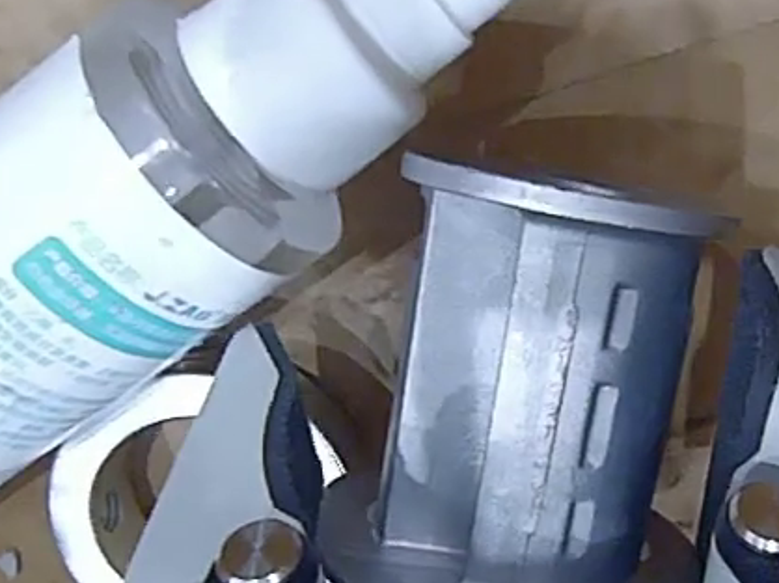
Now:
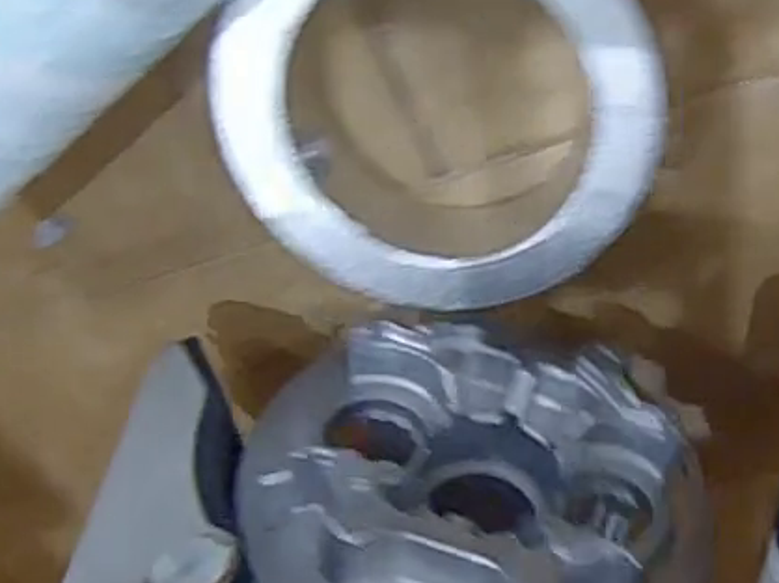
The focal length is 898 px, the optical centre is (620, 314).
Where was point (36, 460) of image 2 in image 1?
out of view
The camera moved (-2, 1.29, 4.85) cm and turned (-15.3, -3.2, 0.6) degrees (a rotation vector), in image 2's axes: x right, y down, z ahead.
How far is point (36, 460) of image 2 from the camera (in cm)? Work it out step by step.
Match in image 1: out of view, so can't triangulate
Depth by eye ~ 14.3 cm
